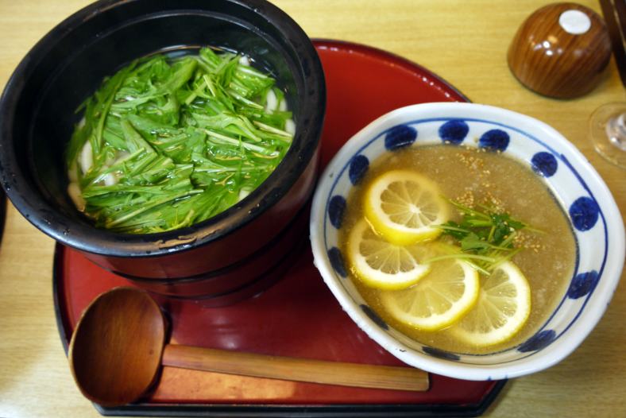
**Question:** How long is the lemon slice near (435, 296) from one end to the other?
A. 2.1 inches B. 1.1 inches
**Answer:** A

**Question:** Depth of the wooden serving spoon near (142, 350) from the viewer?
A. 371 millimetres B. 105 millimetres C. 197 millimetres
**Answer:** A

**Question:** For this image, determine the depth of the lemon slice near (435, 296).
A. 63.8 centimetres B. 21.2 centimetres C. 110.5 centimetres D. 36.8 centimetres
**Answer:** D

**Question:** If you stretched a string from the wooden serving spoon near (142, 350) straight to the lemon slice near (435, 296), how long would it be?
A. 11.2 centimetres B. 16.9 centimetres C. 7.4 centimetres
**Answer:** B

